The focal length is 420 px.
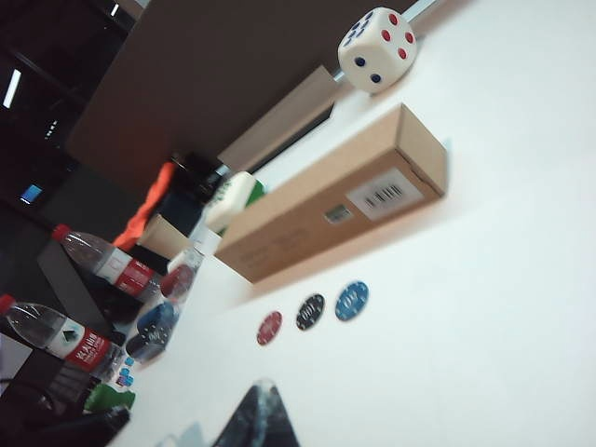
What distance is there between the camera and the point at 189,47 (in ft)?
2.71

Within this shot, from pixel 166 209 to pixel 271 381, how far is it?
2.161 ft

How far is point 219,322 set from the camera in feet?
1.84

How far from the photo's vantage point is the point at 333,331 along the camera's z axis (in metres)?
0.37

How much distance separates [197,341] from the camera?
1.896 ft

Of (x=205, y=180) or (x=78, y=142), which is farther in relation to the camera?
(x=78, y=142)

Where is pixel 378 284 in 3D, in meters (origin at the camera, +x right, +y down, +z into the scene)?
(0.064, 0.053, 0.360)

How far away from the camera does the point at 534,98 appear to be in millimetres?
352

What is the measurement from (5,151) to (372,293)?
335.4 centimetres

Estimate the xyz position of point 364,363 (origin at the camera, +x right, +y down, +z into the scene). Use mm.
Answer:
(46, 106, 317)

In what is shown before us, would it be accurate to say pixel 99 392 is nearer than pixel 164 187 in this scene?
Yes

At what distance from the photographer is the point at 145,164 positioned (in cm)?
113.4

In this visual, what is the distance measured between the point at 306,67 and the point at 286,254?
0.46 meters

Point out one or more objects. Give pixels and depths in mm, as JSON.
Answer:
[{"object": "chips", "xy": [311, 311], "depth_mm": 411}]

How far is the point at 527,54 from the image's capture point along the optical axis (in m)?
0.40

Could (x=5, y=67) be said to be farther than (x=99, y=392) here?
Yes

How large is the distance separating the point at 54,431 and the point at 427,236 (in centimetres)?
33.7

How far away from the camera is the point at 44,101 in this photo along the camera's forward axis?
306.1cm
